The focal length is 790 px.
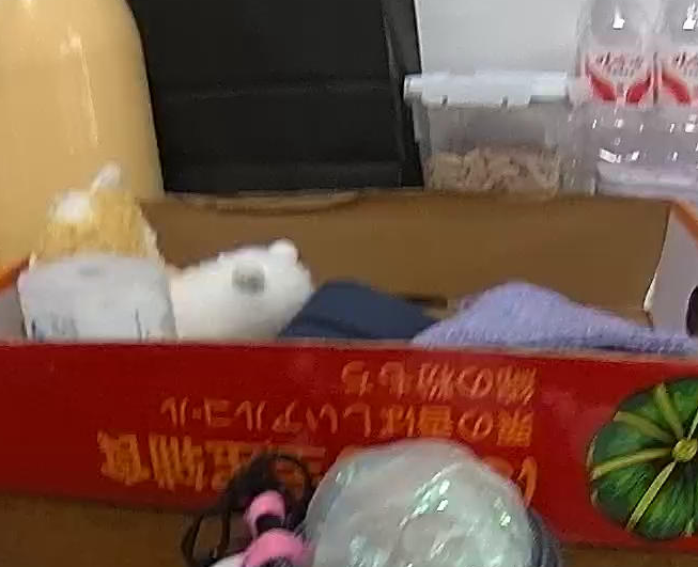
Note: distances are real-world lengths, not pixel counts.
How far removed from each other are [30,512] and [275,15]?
42.8 centimetres

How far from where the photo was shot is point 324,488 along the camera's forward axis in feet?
0.708

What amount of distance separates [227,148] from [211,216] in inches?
6.42

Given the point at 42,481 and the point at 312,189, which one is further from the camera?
the point at 312,189

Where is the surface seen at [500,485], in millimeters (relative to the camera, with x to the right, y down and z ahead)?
(40, 50, 198)

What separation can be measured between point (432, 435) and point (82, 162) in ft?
1.207

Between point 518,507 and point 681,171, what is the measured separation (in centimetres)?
44.0

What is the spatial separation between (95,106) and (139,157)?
0.053 m

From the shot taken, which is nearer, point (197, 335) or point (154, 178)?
point (197, 335)

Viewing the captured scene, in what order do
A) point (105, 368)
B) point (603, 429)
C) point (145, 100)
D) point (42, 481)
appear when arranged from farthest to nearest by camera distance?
1. point (145, 100)
2. point (42, 481)
3. point (105, 368)
4. point (603, 429)

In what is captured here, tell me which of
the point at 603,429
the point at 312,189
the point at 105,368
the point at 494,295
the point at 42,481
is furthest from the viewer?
the point at 312,189

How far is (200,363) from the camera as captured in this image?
0.252 m

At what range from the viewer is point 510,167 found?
54.8cm

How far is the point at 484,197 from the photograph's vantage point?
0.444 meters

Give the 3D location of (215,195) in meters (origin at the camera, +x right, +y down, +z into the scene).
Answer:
(-0.107, -0.073, 0.644)

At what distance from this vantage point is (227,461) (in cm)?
26.6

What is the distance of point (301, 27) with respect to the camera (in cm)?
58.0

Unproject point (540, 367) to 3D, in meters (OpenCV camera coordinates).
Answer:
(0.057, 0.023, 0.230)

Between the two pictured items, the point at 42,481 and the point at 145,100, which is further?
the point at 145,100

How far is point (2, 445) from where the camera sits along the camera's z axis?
286 mm

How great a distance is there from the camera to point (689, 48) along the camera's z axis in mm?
571

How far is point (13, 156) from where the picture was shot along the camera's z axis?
50.9cm

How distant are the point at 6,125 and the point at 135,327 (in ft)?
0.982
